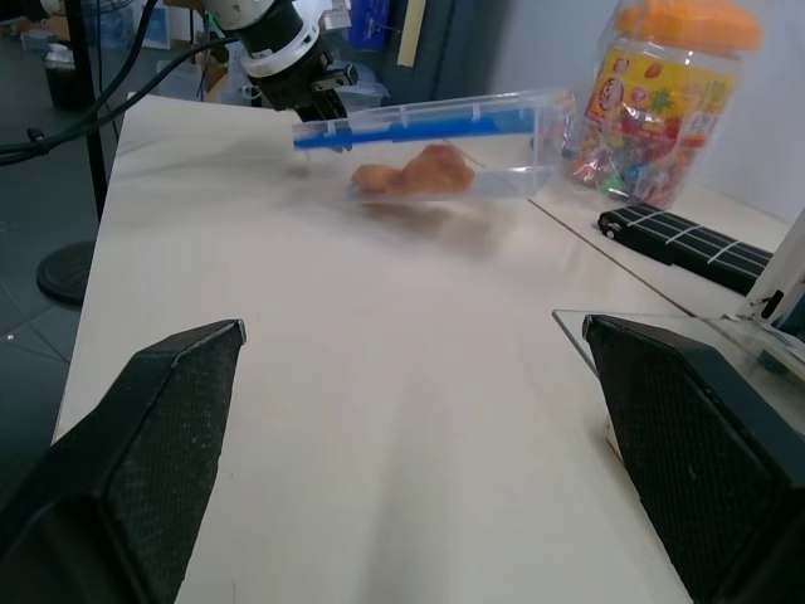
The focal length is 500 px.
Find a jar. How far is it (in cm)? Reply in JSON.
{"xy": [659, 88], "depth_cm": 51.4}
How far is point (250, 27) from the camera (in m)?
0.36
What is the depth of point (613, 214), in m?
0.48
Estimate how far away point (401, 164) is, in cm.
40.4
